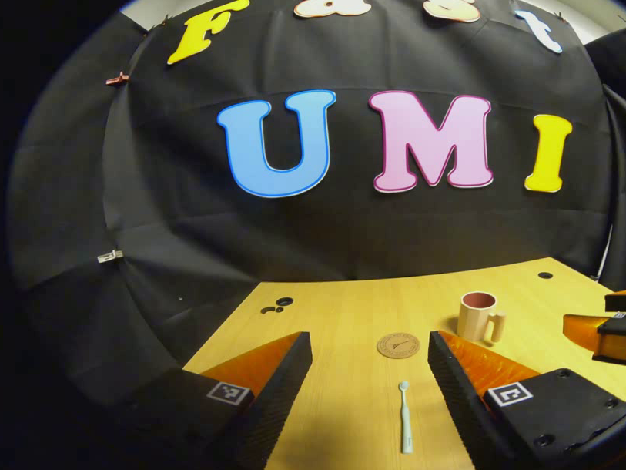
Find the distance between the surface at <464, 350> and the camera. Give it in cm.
roughly 10.2 cm
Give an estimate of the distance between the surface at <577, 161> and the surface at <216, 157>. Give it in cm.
roughly 120.2 cm
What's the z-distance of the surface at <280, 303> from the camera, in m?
roughly 0.682 m
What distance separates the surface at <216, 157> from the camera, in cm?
roughly 64.9 cm
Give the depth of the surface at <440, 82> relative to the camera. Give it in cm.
roughly 49.0 cm
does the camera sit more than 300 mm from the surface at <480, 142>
yes
